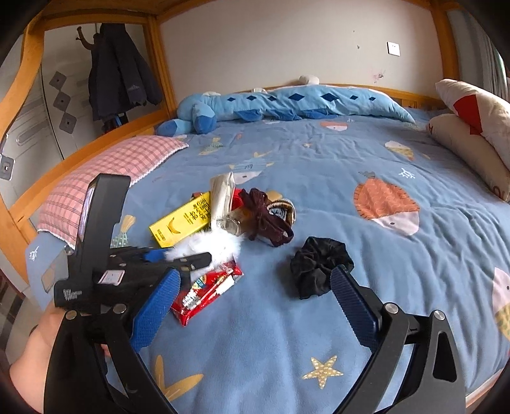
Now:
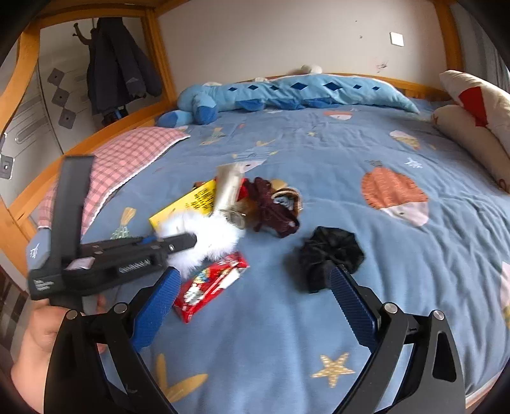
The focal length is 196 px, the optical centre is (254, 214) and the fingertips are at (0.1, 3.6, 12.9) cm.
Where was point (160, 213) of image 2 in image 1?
[160, 222]
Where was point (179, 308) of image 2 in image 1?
[177, 312]
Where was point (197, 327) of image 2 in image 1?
[194, 330]
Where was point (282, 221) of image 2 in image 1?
[277, 231]
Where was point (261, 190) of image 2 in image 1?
[257, 201]
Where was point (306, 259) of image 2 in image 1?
[297, 267]
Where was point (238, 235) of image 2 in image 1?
[235, 246]
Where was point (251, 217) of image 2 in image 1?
[246, 226]
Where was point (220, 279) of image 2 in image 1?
[216, 286]
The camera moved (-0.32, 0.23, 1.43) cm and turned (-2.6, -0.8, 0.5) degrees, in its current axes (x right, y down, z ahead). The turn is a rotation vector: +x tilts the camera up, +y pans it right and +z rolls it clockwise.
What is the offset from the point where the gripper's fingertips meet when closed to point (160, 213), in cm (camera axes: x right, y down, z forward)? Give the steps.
In image 1: (160, 222)
Lens distortion: small
With the camera's turn undone = (160, 222) rotated by (2.6, 0.8, -0.5) degrees = (163, 214)
Disparity in x = 163 - 160 = 3 px, too small to triangulate
Depth ≈ 26.5 cm
Right of the camera ≈ -13.8 cm
Down from the camera ≈ -0.1 cm
Offset = (right, down, depth) - fingertips = (-13.8, -0.1, 26.5) - (0.1, 3.6, 12.9) = (-13.9, -3.7, 13.6) cm
Between the fingers? no
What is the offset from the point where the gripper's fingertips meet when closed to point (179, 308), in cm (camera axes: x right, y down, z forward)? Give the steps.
In image 1: (177, 312)
Lens distortion: too large to triangulate
Depth ≈ 18.2 cm
Right of the camera ≈ -8.0 cm
Down from the camera ≈ 10.1 cm
Offset = (right, down, depth) - fingertips = (-8.0, 10.1, 18.2) - (0.1, 3.6, 12.9) = (-8.1, 6.5, 5.3) cm
Between the fingers? no
